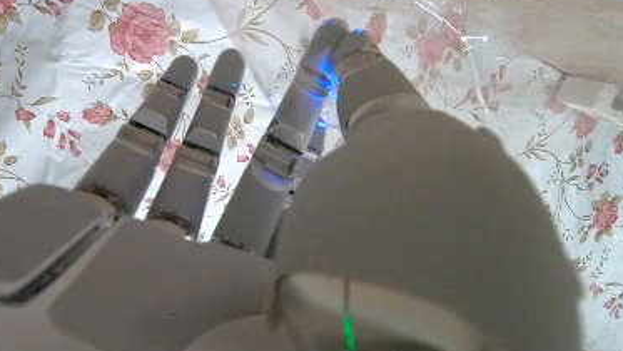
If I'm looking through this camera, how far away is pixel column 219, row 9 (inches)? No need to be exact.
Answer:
21
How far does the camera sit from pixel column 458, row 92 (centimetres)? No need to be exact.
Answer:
70
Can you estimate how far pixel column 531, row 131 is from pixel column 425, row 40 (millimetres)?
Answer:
299
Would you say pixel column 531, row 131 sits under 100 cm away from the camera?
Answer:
yep
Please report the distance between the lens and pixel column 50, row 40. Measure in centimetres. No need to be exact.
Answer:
47
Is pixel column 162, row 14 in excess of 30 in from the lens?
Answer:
nope
